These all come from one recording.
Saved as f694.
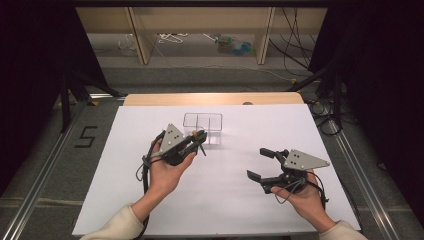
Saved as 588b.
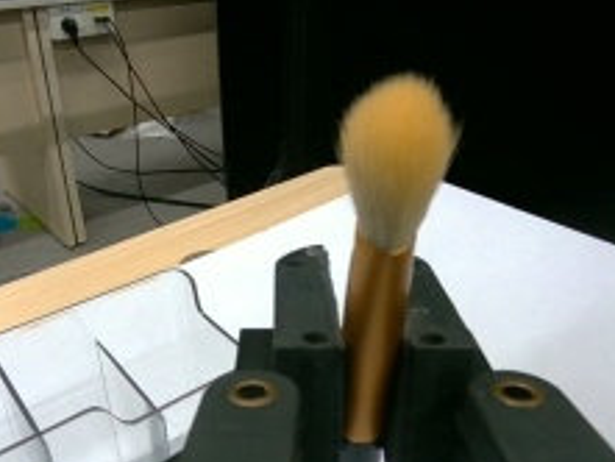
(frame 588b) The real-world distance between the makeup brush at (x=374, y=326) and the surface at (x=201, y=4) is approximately 71.9 inches.
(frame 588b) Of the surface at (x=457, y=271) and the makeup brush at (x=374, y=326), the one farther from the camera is the surface at (x=457, y=271).
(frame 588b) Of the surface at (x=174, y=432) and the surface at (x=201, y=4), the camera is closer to the surface at (x=174, y=432).
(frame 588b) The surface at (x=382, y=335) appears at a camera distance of 3.3 inches.
